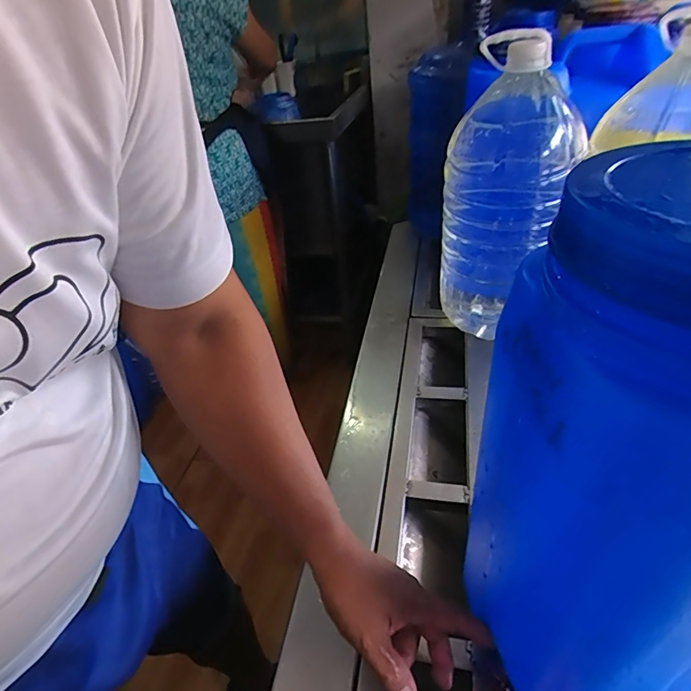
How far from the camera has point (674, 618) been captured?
17.4 cm

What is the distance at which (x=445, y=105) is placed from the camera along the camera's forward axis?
98.1 centimetres

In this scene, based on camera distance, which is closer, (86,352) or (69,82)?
(69,82)

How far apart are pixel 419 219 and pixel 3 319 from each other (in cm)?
105.0

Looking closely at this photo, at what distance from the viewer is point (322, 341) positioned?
167.9 cm

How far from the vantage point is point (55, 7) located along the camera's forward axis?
0.559ft

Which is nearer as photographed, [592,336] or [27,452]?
[592,336]

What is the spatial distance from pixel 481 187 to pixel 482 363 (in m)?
0.286

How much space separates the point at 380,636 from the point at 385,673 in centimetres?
2.4

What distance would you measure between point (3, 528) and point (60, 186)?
0.191 meters

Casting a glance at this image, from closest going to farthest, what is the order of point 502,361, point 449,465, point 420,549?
point 502,361 < point 420,549 < point 449,465

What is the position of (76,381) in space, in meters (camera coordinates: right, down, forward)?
(-0.175, 0.024, 0.289)

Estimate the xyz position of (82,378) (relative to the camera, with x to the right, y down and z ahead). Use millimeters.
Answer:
(-175, 22, 294)

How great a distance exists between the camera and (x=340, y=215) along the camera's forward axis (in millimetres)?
1452

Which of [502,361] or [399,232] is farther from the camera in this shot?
[399,232]

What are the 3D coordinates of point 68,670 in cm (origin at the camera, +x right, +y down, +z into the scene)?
(-26.1, 30.6, 41.7)

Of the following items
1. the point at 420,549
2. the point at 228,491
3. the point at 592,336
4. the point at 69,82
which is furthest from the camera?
the point at 228,491

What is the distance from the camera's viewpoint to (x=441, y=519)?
609 mm

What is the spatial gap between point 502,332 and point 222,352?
21.2 centimetres

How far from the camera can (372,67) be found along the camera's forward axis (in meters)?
1.629

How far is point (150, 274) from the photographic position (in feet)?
0.917

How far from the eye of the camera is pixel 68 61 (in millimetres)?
179

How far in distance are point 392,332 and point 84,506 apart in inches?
25.53
